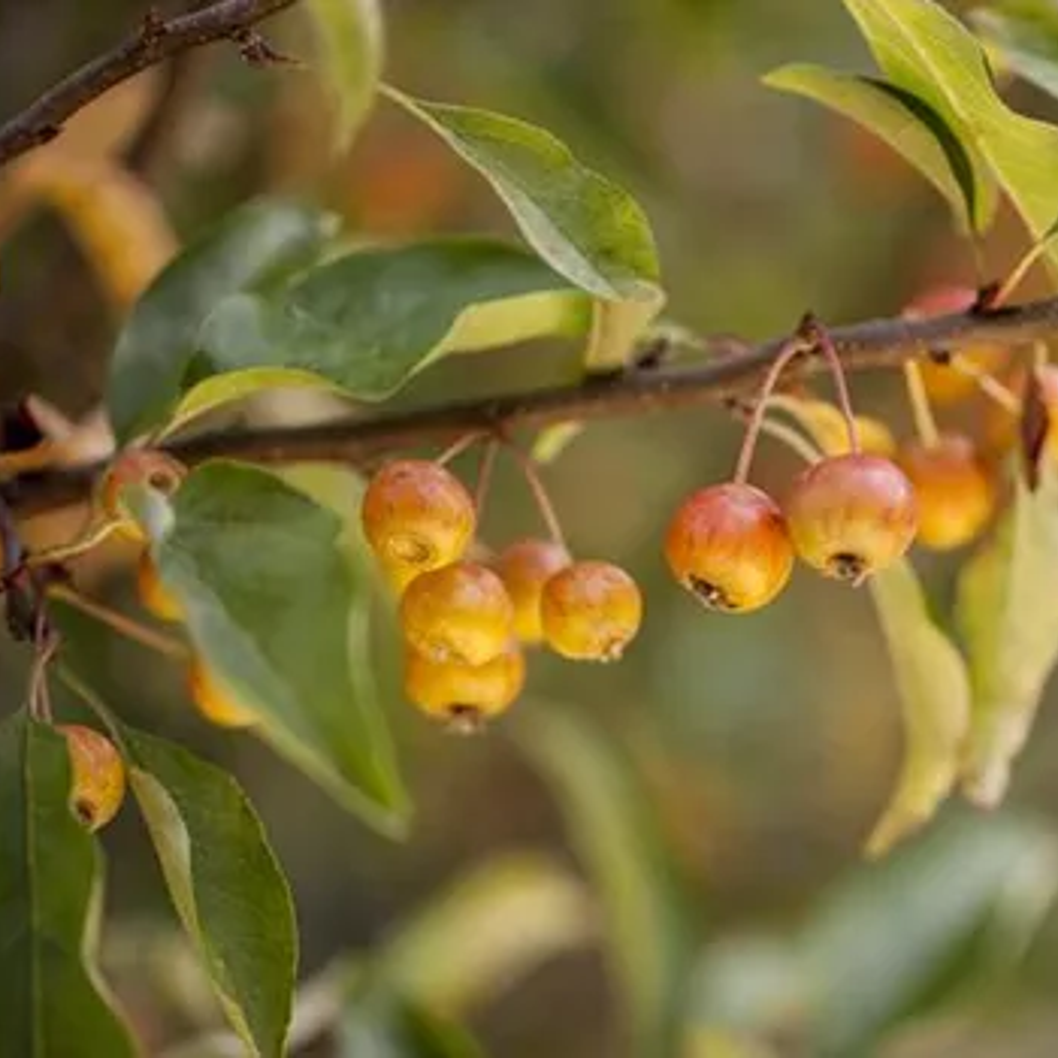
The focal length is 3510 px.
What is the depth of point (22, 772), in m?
0.332
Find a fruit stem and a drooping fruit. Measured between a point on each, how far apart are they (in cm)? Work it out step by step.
Fruit stem: at (763, 400), depth ≈ 35.1 cm
Drooping fruit: at (850, 515), depth ≈ 34.3 cm
Gap across the image ≈ 1.4 cm
Depth gap = 35.1 - 34.3 = 0.8 cm
Straight-line distance = sqrt(gap across the image^2 + depth gap^2) = sqrt(1.4^2 + 0.8^2) = 1.6 cm
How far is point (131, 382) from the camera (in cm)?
39.8
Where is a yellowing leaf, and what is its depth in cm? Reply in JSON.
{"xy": [920, 702], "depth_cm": 40.3}
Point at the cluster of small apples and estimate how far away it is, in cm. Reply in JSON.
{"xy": [881, 482], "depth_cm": 34.4}
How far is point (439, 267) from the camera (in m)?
0.381
